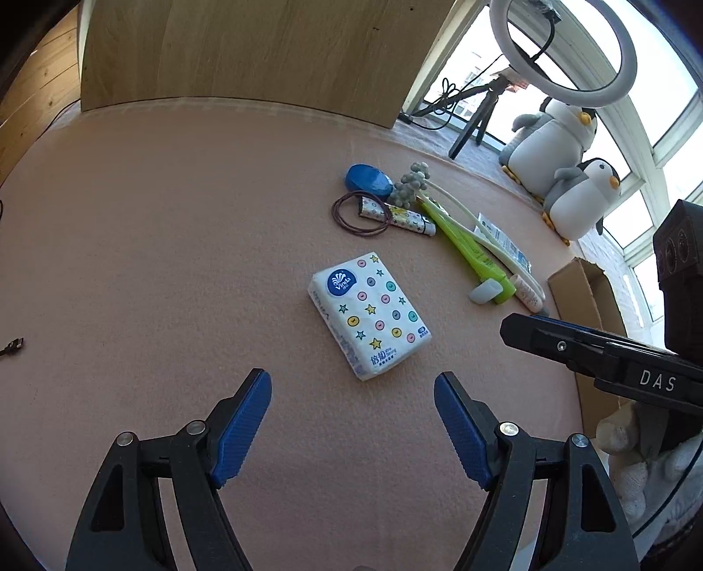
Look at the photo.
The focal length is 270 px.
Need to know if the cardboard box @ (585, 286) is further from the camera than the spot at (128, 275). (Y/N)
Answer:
Y
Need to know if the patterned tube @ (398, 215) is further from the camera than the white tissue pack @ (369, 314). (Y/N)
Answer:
Y
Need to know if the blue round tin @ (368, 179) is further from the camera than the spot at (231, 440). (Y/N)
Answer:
Y
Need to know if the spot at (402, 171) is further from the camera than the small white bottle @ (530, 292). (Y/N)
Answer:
Y
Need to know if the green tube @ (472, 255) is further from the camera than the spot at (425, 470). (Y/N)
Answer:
Y
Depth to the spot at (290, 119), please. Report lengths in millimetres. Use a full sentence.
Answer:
From where the picture was taken, the spot at (290, 119) is about 291 millimetres away.
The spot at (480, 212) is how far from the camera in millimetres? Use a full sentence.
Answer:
The spot at (480, 212) appears at a camera distance of 336 millimetres.
